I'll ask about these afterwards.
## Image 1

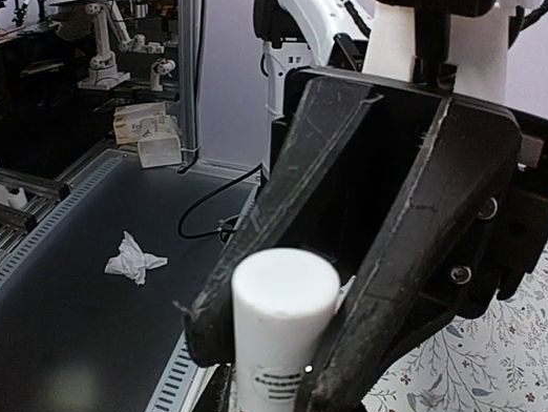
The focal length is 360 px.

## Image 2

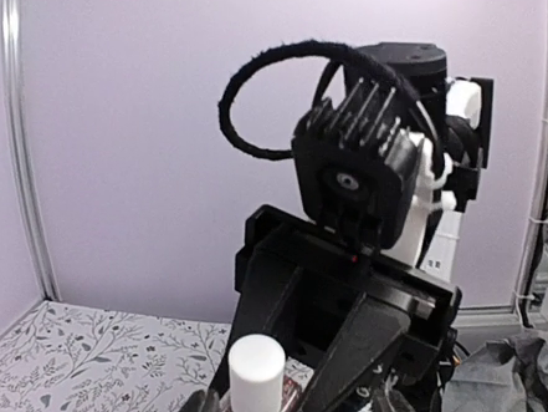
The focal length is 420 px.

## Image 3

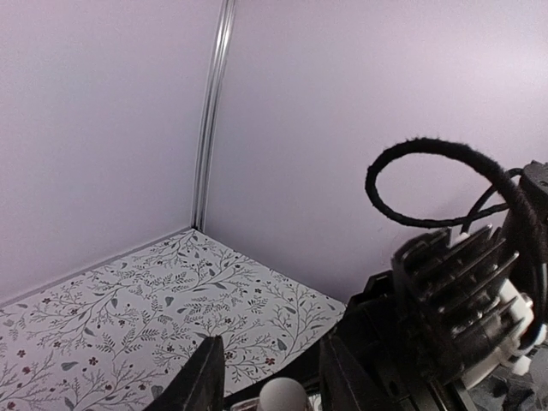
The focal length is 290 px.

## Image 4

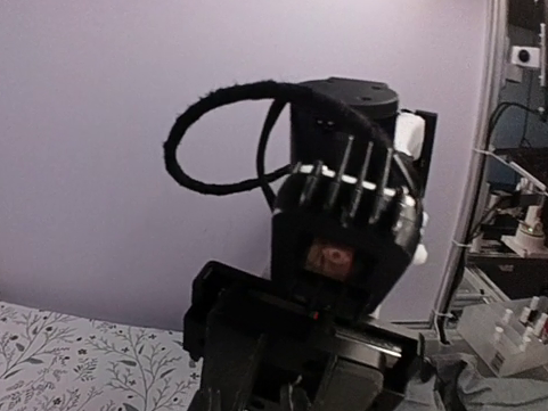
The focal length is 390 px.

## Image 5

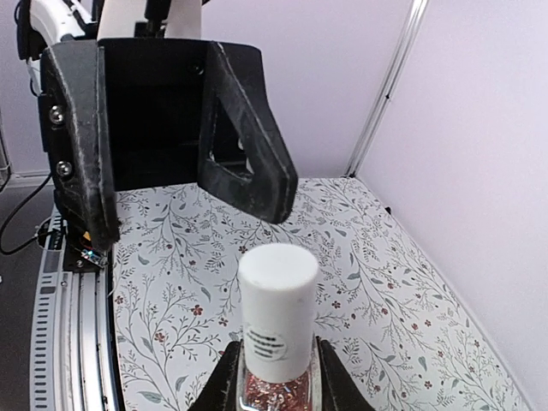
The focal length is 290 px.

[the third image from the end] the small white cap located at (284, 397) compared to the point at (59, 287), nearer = The small white cap located at (284, 397)
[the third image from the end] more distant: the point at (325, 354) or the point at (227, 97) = The point at (227, 97)
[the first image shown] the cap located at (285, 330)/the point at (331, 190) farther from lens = The point at (331, 190)
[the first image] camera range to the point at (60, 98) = 2.890m
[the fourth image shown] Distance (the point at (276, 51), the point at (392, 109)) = 0.475m
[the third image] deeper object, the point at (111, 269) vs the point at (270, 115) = The point at (270, 115)
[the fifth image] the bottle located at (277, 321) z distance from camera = 0.054m
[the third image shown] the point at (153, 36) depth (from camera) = 0.566m
